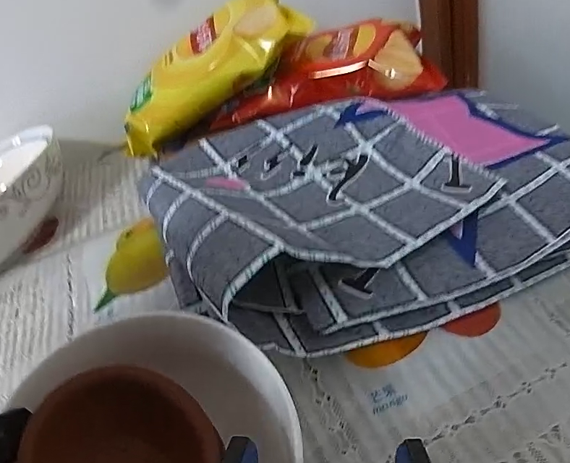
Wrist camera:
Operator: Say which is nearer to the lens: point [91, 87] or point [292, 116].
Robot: point [292, 116]
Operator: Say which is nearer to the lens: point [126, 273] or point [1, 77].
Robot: point [126, 273]
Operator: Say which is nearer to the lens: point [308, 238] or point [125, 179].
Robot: point [308, 238]
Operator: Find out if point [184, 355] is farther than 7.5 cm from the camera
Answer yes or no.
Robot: yes
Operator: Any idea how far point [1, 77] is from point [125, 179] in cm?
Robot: 19.9 cm
